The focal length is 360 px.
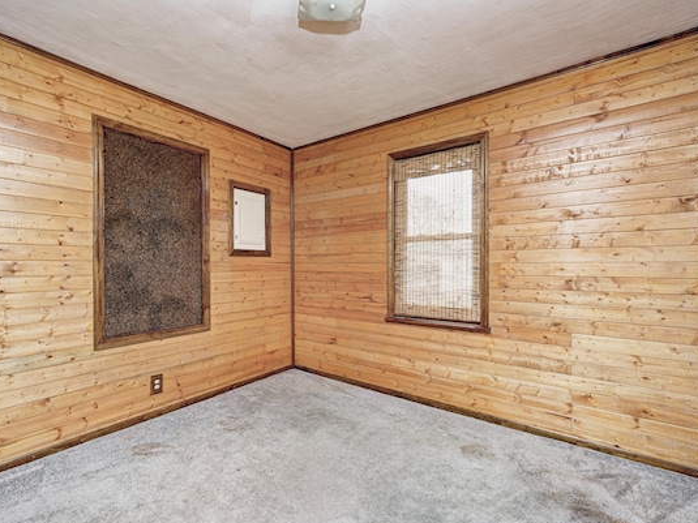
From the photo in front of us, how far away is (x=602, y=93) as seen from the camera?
2514 millimetres

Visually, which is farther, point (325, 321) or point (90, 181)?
point (325, 321)

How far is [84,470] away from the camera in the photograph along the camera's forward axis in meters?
2.04

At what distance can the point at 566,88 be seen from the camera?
2.64 m

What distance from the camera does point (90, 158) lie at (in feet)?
7.98

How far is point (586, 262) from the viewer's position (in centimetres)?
253

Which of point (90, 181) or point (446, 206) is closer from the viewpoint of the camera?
point (90, 181)

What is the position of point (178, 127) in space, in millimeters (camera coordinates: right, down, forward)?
(-1493, -1167, 3029)

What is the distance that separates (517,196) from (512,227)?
24 cm

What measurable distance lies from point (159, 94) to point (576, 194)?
3.25m

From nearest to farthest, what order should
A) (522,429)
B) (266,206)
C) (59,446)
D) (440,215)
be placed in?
(59,446)
(522,429)
(440,215)
(266,206)

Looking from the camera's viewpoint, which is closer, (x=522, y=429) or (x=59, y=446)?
(x=59, y=446)

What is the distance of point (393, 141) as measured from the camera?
3.48 m

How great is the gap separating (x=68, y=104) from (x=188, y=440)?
247cm

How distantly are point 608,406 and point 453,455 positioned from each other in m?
1.08

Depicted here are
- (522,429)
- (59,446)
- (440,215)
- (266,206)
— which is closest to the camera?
(59,446)

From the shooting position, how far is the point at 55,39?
2110mm

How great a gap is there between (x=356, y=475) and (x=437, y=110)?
9.55 feet

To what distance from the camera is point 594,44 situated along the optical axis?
2382 mm

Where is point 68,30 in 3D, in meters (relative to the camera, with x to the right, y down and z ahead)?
(-1.67, -1.37, 2.04)

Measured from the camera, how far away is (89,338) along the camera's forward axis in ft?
7.91

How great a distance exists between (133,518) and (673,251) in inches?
132

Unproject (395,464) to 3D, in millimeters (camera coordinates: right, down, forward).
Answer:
(284, 1263, 2212)
